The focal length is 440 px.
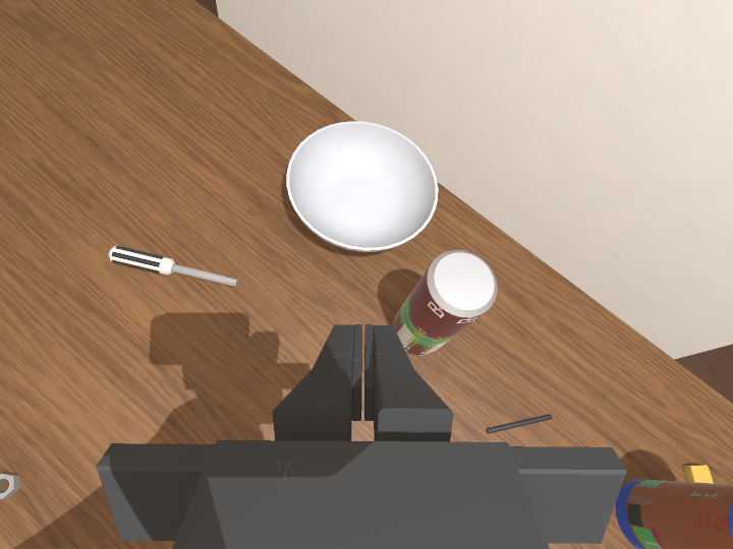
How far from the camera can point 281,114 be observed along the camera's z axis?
20.33 inches

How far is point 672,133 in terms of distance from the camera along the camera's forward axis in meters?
0.509

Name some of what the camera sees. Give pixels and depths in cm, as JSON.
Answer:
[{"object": "can", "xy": [445, 301], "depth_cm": 30.6}, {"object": "bowl", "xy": [361, 186], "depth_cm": 48.9}, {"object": "screwdriver", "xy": [161, 264], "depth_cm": 40.8}, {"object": "plug", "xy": [697, 474], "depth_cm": 41.1}, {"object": "nut", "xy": [12, 485], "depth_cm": 33.2}]

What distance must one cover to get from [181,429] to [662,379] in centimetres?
47.3

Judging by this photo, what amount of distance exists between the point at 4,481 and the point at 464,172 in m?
0.716

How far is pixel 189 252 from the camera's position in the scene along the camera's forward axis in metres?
0.434

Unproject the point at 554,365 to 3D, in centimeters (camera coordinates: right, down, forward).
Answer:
(19.1, 9.2, 44.4)

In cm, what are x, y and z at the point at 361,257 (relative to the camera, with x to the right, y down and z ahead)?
(-0.5, -1.8, 45.9)

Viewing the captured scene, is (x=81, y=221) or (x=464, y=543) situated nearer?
(x=464, y=543)

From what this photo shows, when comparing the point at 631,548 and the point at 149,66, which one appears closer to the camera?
the point at 631,548

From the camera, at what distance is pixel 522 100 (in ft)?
1.975

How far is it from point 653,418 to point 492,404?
0.168 metres

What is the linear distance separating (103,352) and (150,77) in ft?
1.061

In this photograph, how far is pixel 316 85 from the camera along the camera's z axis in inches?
34.33

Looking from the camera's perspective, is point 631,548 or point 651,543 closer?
point 651,543

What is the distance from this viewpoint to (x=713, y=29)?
42.0 centimetres

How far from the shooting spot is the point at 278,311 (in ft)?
1.390

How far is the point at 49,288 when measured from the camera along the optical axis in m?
0.401
